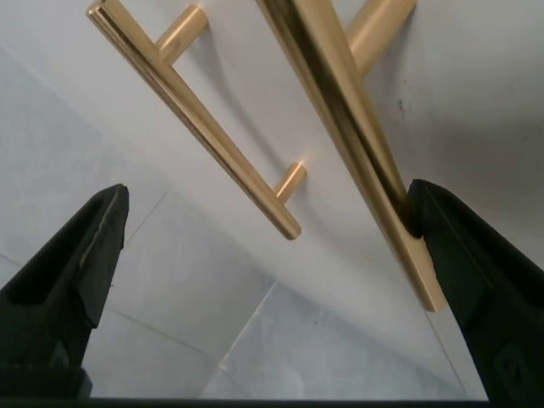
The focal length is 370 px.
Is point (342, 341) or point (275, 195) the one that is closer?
point (275, 195)

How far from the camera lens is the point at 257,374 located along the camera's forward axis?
0.77m

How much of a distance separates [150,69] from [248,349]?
78.0 centimetres

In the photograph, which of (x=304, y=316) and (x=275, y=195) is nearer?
(x=275, y=195)

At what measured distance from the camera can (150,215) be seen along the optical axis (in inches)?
22.80

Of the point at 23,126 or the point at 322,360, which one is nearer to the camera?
the point at 23,126

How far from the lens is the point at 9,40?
1.211 feet

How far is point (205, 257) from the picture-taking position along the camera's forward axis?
686 mm

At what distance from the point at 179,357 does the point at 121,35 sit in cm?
71.6

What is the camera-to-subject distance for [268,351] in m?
0.79

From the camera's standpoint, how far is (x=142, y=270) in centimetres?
60.2

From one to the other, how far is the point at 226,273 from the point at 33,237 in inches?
14.06

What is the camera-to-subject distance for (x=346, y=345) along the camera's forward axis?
2.383ft

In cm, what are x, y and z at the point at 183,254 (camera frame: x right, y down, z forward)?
(-15.6, 8.8, 64.9)

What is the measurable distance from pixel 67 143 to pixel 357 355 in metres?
0.60

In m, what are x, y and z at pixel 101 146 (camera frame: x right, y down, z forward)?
(-0.232, -0.078, 0.493)

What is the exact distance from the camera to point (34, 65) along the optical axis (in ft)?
1.30

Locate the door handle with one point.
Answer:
(336, 102)
